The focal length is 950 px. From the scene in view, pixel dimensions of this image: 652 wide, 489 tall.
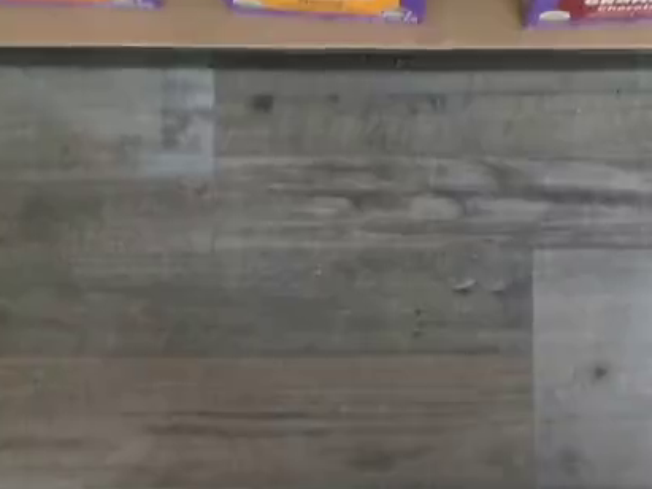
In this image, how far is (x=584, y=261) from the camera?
2.404ft

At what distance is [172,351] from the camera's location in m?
0.75

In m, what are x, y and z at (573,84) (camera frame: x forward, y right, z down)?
(0.749, 0.194, -0.124)

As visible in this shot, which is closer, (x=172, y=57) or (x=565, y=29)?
(x=565, y=29)

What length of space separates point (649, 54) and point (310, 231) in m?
0.30

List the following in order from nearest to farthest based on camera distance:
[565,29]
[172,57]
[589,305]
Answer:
[565,29] → [589,305] → [172,57]

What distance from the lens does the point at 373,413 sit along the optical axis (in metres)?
0.73

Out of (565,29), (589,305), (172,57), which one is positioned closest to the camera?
(565,29)

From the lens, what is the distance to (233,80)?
0.77m

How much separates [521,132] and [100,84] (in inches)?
13.06

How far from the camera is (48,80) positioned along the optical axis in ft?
2.56

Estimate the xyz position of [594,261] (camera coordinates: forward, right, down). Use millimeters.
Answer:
(732, 208, 13)

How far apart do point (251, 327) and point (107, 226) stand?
13.8 cm

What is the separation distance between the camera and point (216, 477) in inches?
29.12

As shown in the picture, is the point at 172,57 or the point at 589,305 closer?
the point at 589,305

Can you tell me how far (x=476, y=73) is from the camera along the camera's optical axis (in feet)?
2.48

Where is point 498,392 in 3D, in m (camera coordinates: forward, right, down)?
(0.728, 0.134, 0.115)

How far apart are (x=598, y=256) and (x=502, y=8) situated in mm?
200

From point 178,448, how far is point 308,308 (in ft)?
0.49

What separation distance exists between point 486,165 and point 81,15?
31.5 cm

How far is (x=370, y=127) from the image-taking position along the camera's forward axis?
0.76 metres

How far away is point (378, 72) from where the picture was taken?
762 mm

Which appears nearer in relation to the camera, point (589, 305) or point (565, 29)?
point (565, 29)
